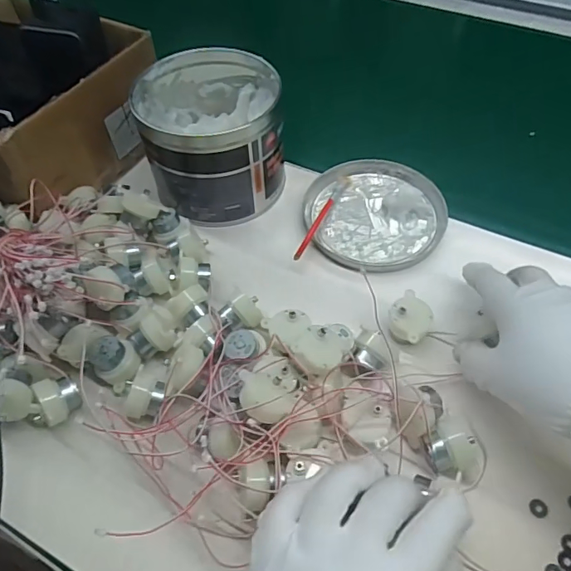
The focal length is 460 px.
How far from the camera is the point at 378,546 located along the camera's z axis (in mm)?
234

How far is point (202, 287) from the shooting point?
37.2 cm

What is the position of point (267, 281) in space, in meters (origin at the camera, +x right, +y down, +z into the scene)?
(-0.015, -0.003, 0.399)

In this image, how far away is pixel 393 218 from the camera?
43.9 centimetres

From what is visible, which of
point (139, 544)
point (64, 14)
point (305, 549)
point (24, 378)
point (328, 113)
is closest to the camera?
point (305, 549)

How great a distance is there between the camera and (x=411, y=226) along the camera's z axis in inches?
16.94

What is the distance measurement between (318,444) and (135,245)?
21.9 cm

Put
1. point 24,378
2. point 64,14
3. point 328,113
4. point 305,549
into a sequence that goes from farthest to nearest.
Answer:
point 328,113 → point 64,14 → point 24,378 → point 305,549

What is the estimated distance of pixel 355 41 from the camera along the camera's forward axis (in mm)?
1004

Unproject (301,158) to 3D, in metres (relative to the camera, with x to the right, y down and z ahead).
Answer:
(0.041, -0.320, 1.172)

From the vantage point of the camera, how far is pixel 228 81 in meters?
0.461

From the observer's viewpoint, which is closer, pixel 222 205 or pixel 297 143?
pixel 222 205

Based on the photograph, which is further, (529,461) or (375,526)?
(529,461)

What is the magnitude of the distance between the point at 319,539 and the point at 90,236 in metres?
0.304

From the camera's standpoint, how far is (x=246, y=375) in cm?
30.1

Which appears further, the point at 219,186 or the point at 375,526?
the point at 219,186

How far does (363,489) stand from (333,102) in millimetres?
998

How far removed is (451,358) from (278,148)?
235mm

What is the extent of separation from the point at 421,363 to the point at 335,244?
0.134m

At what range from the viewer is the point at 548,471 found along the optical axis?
1.000ft

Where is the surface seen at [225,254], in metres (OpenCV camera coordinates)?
(-0.054, -0.028, 0.417)

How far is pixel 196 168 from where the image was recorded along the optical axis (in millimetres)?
403

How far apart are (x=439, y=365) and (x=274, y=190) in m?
0.219
